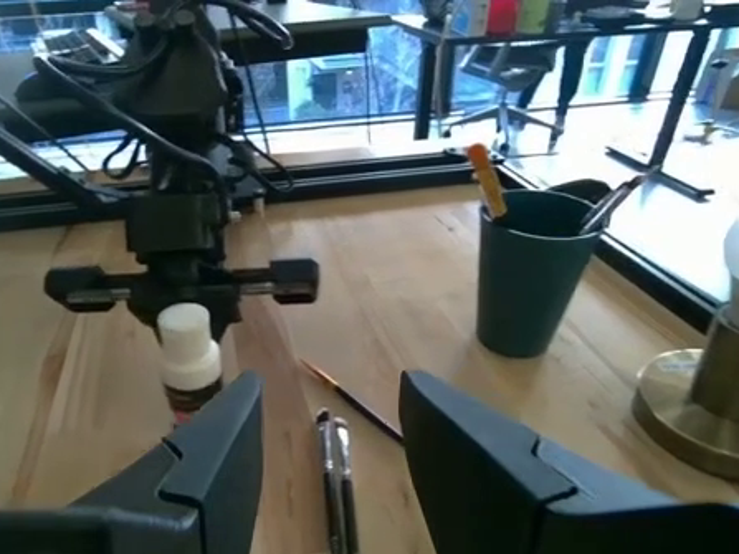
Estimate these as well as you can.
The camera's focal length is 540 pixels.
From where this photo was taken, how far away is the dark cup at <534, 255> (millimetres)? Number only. 344
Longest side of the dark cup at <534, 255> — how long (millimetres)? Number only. 122
